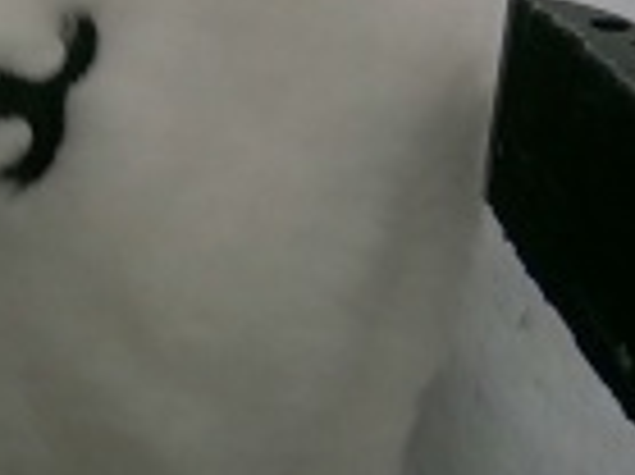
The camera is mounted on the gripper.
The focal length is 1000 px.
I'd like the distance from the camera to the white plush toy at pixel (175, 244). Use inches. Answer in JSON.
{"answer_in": 4.2}
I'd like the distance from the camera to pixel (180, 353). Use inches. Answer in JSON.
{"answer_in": 4.0}
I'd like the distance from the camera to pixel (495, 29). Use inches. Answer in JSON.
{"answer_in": 4.7}
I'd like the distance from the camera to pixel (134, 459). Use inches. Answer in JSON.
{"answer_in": 3.9}
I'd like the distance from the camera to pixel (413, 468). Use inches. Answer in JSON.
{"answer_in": 4.5}
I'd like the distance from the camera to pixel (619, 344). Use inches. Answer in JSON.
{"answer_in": 3.4}
